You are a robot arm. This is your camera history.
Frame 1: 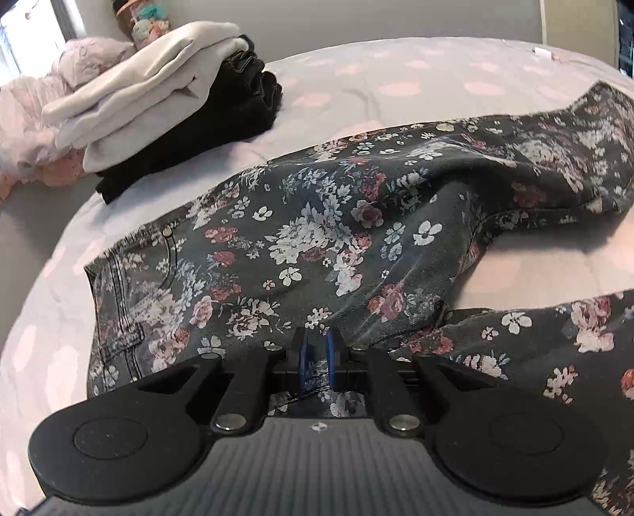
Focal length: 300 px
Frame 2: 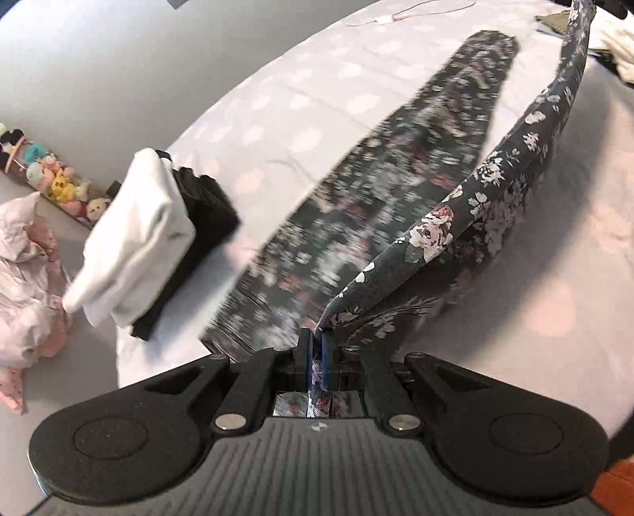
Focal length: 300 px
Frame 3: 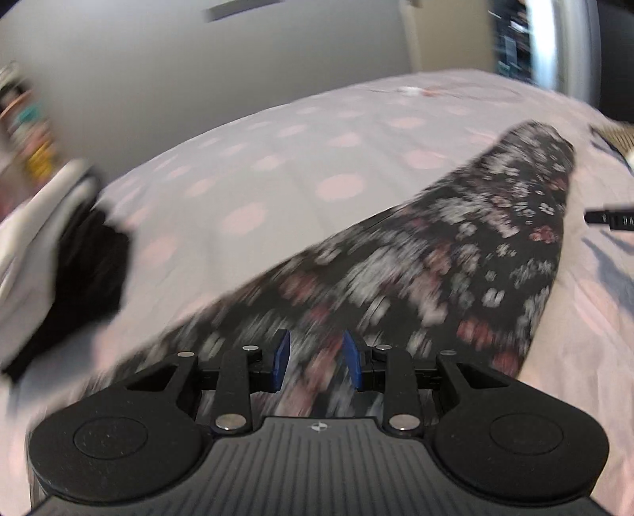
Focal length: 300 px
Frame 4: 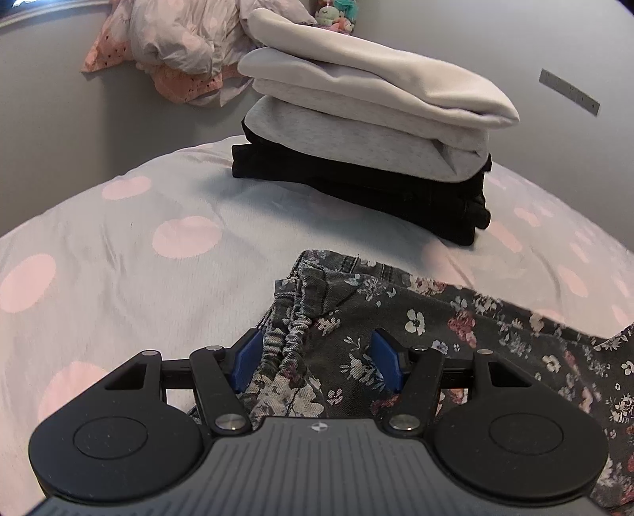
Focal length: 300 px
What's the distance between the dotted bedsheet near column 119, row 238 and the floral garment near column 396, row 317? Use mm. 258 mm
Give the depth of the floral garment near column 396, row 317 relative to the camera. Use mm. 174 mm
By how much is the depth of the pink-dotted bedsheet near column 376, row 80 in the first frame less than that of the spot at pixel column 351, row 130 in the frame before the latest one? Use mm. 127 mm
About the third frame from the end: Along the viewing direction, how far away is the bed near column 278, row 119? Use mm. 635 mm
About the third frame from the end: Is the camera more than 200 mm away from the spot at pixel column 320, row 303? yes
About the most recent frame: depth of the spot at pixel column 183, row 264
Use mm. 231 mm
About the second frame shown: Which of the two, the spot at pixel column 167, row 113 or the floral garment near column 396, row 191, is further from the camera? the spot at pixel column 167, row 113
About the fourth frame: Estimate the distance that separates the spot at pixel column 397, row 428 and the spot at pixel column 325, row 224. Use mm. 267 mm
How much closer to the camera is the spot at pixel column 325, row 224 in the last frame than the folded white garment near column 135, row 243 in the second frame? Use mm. 57 mm
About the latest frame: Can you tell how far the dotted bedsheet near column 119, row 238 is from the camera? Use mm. 239 mm
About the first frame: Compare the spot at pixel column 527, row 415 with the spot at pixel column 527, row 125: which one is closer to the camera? the spot at pixel column 527, row 415
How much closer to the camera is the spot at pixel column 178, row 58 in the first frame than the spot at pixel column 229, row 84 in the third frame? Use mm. 1158 mm
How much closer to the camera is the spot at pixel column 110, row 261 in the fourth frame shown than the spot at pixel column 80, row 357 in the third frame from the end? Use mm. 804 mm
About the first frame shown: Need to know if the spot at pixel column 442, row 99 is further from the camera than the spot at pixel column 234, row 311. yes
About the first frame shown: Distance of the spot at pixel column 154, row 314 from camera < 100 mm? no
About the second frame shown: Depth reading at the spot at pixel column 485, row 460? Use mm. 41 mm
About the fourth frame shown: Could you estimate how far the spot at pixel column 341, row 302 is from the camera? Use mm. 165 mm
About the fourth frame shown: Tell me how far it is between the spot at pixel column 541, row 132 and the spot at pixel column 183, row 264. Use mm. 1842 mm
